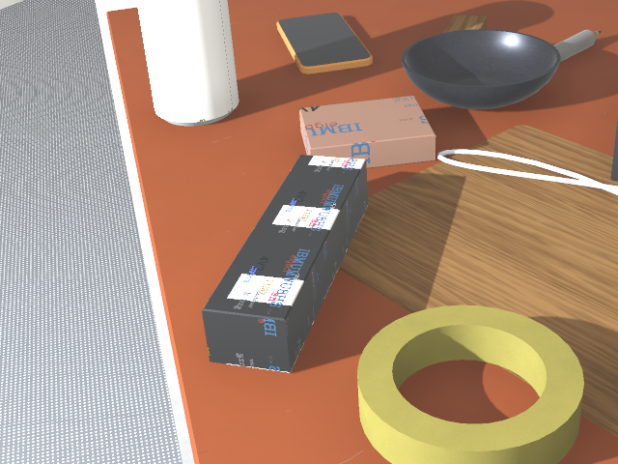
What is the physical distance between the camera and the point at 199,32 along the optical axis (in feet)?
2.47

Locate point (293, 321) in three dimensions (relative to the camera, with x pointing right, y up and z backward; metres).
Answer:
(-0.009, -0.048, -0.511)

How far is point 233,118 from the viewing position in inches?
31.79

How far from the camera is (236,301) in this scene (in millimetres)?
513

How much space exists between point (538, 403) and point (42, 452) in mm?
1487

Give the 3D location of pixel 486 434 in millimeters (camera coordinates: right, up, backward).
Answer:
(81, -93, -432)

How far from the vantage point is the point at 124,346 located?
6.638 ft

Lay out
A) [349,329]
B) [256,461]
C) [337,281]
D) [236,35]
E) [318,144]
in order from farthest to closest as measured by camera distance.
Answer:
1. [236,35]
2. [318,144]
3. [337,281]
4. [349,329]
5. [256,461]

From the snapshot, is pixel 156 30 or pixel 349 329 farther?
pixel 156 30

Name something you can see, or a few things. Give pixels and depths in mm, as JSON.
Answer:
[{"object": "box", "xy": [370, 131], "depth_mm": 716}]

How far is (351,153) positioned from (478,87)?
12.1 centimetres

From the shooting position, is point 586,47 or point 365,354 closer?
point 365,354

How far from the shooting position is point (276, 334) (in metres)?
0.50

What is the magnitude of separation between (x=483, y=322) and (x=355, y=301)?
0.303 feet

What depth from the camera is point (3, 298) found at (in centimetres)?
221.2

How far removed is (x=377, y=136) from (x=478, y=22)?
0.887 feet

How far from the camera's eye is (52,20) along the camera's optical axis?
3954 mm

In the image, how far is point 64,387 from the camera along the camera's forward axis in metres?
1.92
